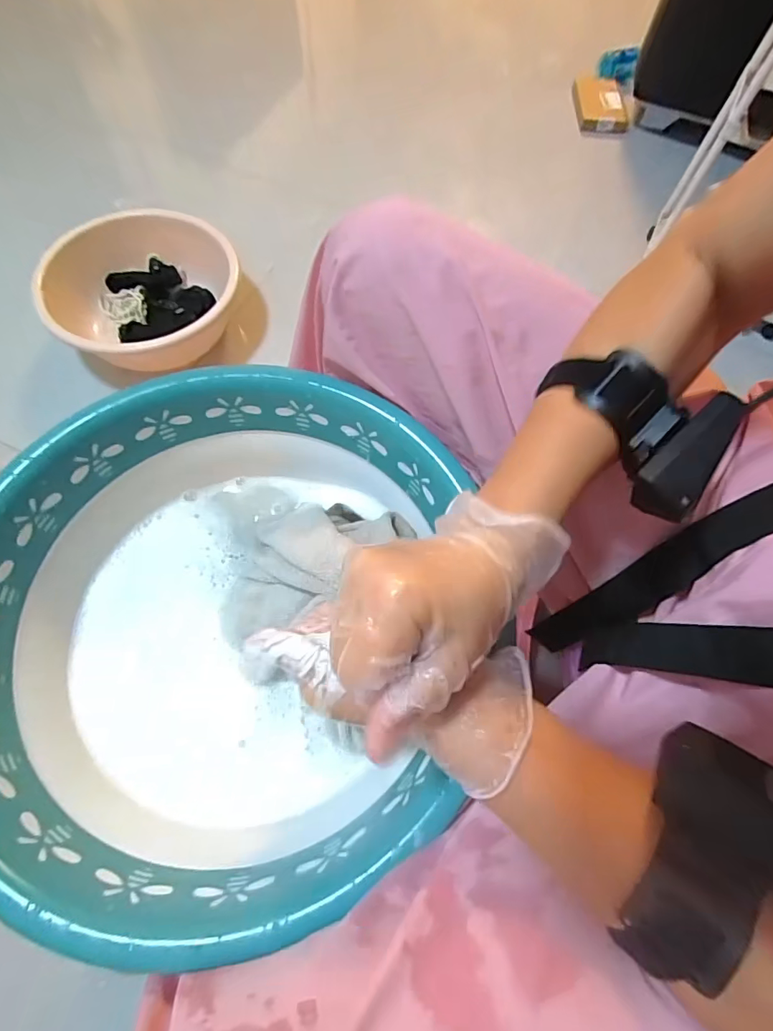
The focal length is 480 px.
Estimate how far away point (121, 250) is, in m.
0.769
